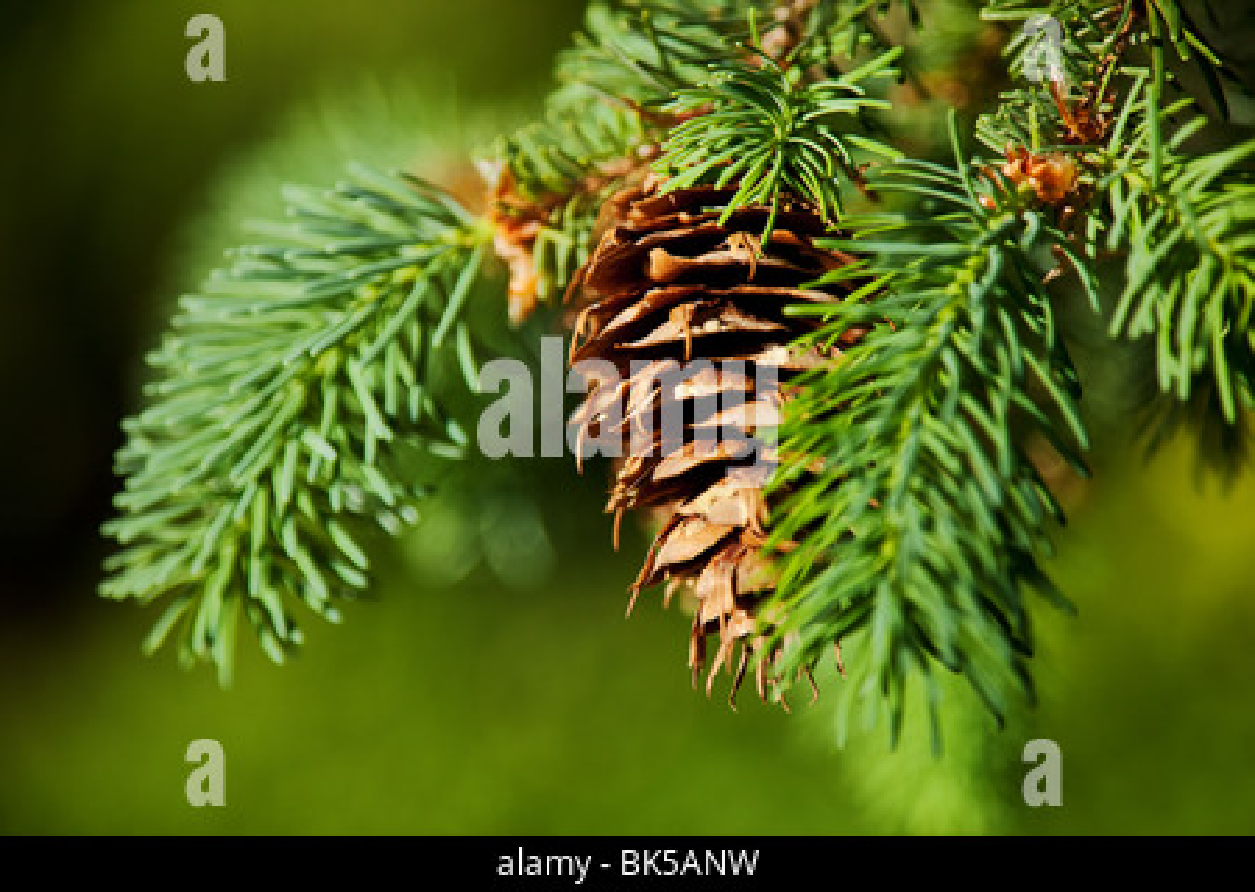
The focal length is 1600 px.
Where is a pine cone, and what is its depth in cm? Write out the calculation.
Position in the image: (729, 394)
Edges: (695, 188), (706, 689)
Size in the image = √((706 − 695)² + (689 − 188)²) = 501 px
Physical size ≈ 7.3 cm
Distance from the camera = focal length × physical size ÷ size in the image = 1600 × 7.3 ÷ 501 = 23.3 cm
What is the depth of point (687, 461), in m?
0.224
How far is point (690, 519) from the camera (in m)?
0.231
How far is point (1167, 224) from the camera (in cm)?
22.2
